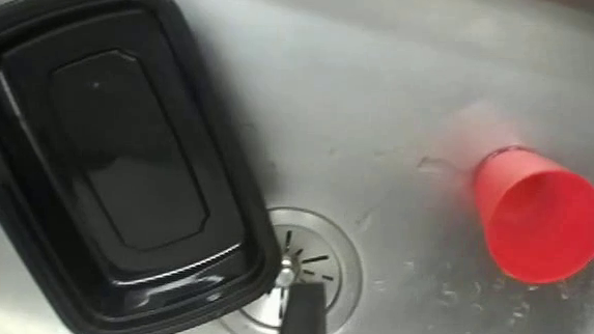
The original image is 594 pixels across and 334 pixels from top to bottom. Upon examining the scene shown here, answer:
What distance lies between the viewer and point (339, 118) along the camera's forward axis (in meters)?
0.524

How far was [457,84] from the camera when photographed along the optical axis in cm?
51.5

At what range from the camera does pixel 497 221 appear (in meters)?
0.462

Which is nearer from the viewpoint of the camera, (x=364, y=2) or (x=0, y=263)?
(x=364, y=2)

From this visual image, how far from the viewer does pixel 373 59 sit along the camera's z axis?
0.509 m

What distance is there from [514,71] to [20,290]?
14.70 inches

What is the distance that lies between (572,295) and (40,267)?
0.379m

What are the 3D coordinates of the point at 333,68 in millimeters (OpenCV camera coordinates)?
(25, -65, 512)

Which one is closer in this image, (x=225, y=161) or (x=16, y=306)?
(x=225, y=161)

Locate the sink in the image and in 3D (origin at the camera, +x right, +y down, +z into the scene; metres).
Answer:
(376,49), at (0.054, -0.078, 0.507)

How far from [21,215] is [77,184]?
0.048m

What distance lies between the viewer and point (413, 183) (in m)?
0.539

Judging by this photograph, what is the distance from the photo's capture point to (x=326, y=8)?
0.498 metres

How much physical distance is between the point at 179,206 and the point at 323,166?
0.102 metres

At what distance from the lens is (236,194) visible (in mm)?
517

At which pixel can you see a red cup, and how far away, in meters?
(542, 215), 0.458 meters

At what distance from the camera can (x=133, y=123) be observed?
20.47 inches

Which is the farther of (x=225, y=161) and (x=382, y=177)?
(x=382, y=177)

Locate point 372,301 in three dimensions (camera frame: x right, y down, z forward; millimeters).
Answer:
(57, 102, 569)

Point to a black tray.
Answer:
[107, 152]
